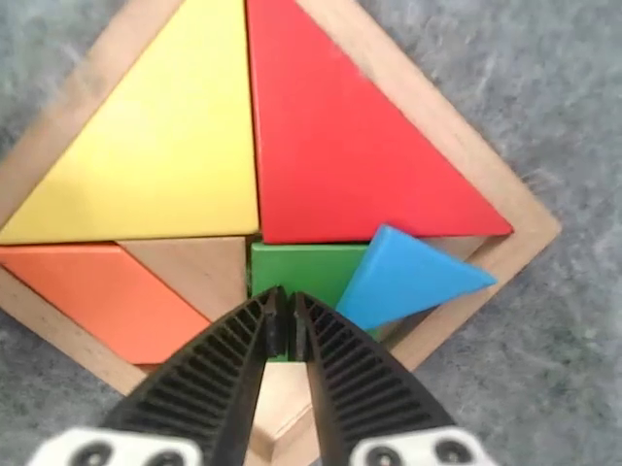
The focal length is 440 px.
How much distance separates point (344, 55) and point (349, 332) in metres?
0.07

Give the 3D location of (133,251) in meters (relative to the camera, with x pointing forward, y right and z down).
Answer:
(0.125, -0.049, 0.007)

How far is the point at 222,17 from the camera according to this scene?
0.358 ft

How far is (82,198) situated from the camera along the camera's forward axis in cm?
12.0

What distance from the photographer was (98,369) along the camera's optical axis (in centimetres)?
13.3

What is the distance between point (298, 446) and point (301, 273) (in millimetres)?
58

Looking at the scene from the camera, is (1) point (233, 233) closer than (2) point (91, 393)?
Yes

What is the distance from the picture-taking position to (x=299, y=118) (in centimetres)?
11.4

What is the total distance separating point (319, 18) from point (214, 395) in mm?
91

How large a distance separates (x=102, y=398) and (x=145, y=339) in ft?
0.10

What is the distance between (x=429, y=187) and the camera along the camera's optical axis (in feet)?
0.39

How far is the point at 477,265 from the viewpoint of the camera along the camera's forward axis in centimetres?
13.0

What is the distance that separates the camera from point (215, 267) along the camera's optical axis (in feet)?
0.41

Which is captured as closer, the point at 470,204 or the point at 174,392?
the point at 174,392

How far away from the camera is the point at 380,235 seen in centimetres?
11.8

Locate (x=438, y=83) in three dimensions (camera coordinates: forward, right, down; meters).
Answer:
(0.123, 0.037, -0.040)

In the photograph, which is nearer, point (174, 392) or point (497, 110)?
point (174, 392)

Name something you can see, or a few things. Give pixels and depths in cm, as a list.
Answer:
- small blue triangle [409, 276]: 12.0 cm
- orange parallelogram [107, 292]: 12.8 cm
- red triangle [339, 146]: 11.6 cm
- square wooden tray [524, 228]: 12.5 cm
- yellow triangle [164, 146]: 11.7 cm
